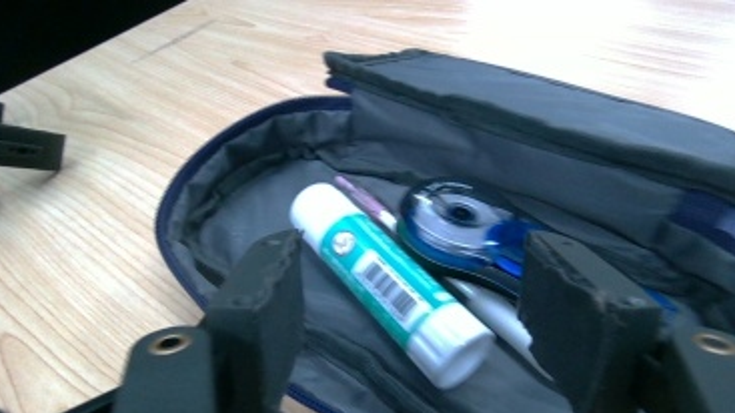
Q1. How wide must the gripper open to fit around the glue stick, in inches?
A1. 0.9 inches

